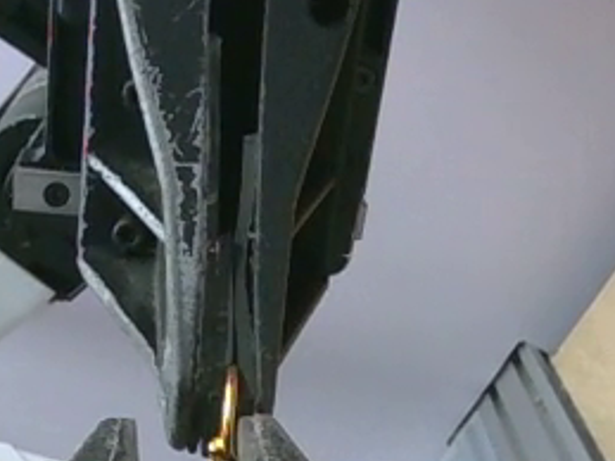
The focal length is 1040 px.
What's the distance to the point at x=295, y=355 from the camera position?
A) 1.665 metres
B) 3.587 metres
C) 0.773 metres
C
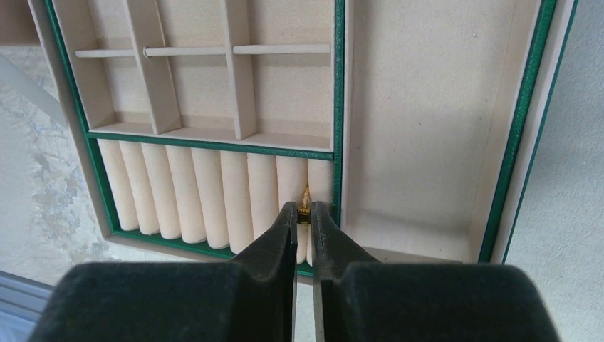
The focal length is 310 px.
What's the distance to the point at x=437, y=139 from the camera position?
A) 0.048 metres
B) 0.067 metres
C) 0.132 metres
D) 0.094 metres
C
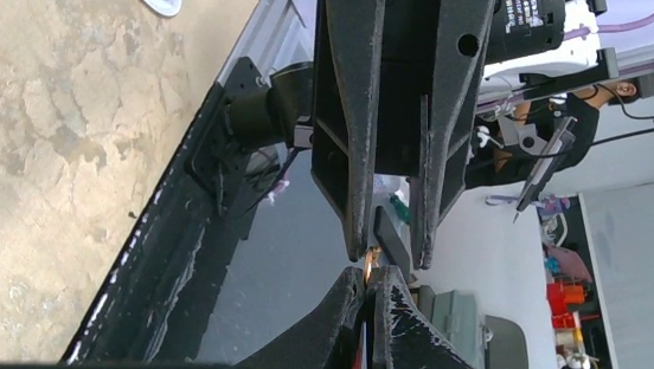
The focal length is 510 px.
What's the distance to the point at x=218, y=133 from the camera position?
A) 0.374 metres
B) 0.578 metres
B
